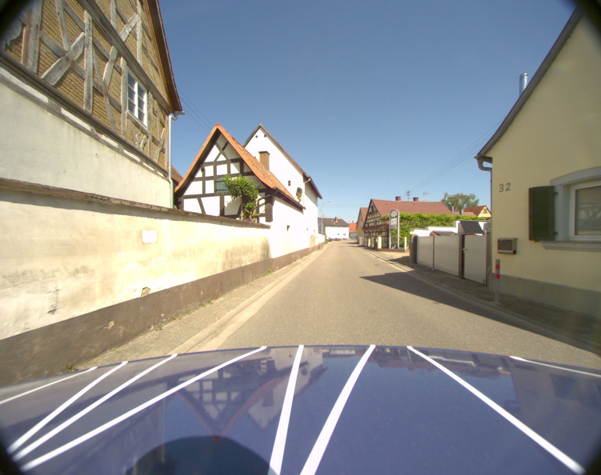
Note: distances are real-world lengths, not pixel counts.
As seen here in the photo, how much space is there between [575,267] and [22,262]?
27.2 ft

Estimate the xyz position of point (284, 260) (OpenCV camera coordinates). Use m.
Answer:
(-0.83, 1.00, 10.13)

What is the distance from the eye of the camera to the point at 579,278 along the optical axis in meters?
4.09

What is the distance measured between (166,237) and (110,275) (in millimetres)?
1018

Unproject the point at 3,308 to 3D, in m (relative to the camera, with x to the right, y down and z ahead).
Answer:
(-2.55, 0.59, 1.81)

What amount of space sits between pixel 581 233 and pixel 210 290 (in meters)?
7.80

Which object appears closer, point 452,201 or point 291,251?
point 291,251

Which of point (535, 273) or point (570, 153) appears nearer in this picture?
point (570, 153)

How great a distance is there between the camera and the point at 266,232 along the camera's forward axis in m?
8.26

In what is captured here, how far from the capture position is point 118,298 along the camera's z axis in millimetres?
2782

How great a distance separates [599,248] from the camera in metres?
3.84

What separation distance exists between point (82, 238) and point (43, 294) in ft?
2.16

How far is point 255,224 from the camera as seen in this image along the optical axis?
8657 millimetres

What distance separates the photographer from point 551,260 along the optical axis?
452 centimetres

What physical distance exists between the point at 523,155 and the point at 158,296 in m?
8.22

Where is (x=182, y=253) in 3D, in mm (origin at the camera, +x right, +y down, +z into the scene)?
(-2203, 259, 3888)

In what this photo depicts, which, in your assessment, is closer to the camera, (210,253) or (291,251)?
(210,253)

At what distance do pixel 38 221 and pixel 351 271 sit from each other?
8011 mm

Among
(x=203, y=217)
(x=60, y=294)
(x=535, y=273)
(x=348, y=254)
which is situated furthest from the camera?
(x=348, y=254)

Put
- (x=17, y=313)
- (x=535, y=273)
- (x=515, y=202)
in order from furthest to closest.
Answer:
(x=515, y=202), (x=535, y=273), (x=17, y=313)

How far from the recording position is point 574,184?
4.32 m

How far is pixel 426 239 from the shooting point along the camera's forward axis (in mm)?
10593

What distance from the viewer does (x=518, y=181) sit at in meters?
5.08
